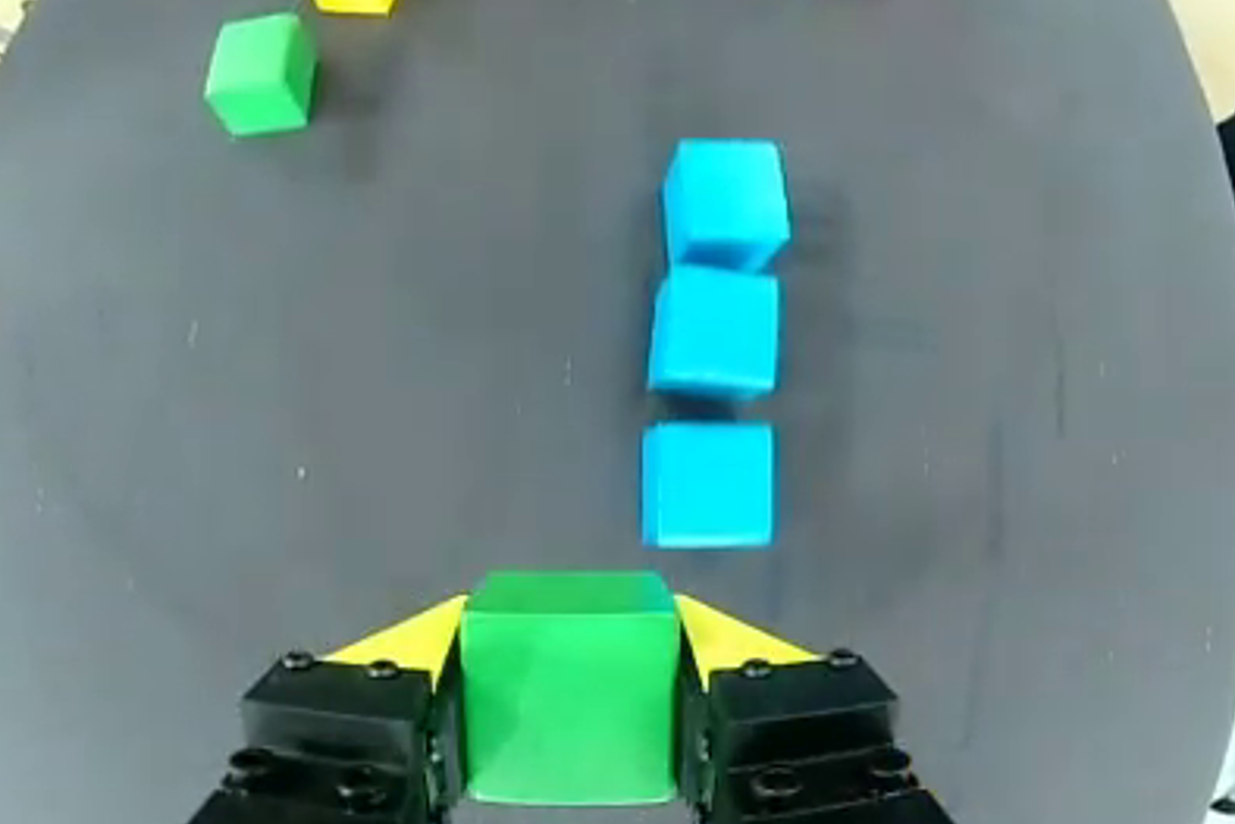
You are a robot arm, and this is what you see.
Q: would the blue cubes @ (716, 336) be more than 3 inches across
A: Nope
Q: Which has the larger depth value, the green cube @ (568, 706) or the table @ (264, 424)?
A: table
Q: How far from the green cube @ (568, 706) is the blue cubes @ (716, 336)? In inches, please. Just the number.
A: 4.4
